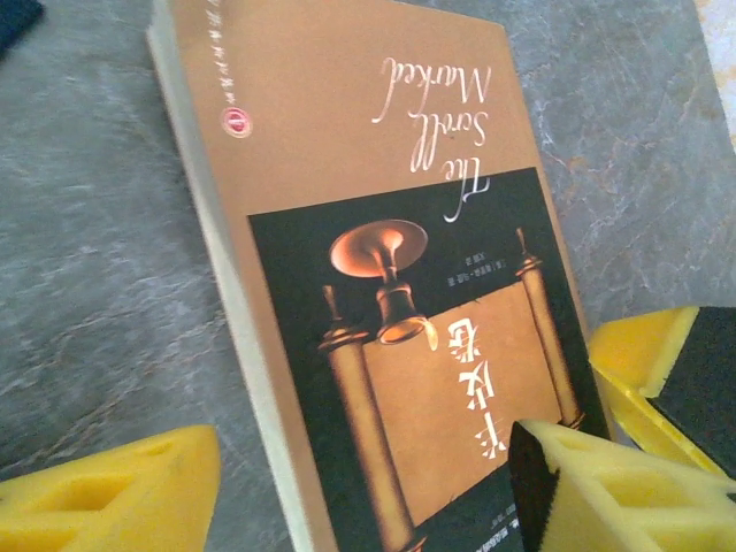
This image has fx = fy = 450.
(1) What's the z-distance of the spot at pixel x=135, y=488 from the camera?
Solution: Along the camera's viewing axis, the spot at pixel x=135, y=488 is 6.7 centimetres out.
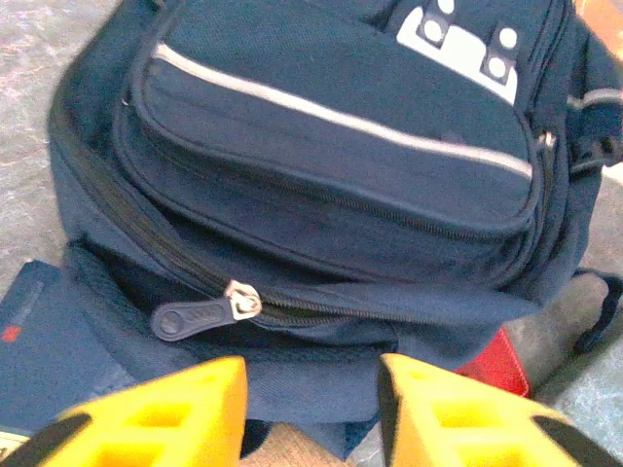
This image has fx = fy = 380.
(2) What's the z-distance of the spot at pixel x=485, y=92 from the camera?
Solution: Along the camera's viewing axis, the spot at pixel x=485, y=92 is 24.5 centimetres out.
